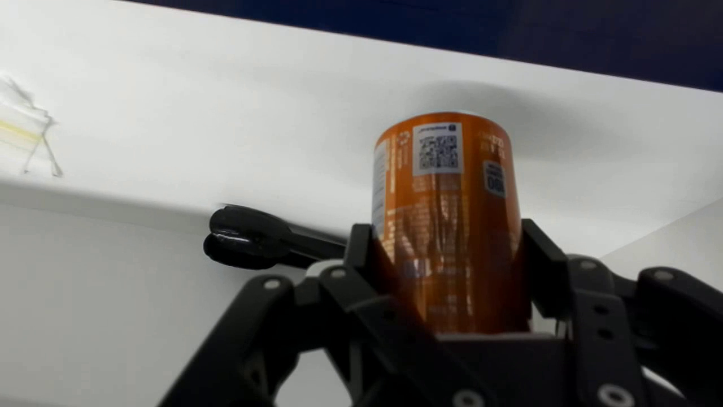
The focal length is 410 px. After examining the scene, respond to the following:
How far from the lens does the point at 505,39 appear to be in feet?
0.564

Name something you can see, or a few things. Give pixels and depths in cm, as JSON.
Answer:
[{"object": "orange can", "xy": [443, 186], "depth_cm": 14.0}, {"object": "white cabinet floor", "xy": [271, 130], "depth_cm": 24.3}]

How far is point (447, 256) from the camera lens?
130mm

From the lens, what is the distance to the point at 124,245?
43.6 cm

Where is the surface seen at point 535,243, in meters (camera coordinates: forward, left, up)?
(0.142, -0.059, -0.015)

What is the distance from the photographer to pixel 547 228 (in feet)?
1.009

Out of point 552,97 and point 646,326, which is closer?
point 646,326

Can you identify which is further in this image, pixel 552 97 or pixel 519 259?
pixel 552 97

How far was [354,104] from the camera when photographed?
0.688ft

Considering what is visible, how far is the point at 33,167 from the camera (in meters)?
0.344

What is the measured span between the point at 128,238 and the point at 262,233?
186 mm

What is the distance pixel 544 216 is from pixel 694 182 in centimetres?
8.7

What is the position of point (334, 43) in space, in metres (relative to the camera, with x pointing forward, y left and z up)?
(0.175, 0.013, 0.066)

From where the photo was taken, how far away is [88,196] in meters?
0.396

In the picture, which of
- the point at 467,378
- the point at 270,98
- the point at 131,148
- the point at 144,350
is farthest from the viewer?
the point at 144,350

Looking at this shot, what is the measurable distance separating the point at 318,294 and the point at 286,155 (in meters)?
0.163

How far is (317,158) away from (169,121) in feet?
0.302

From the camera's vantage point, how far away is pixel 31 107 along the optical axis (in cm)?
25.6
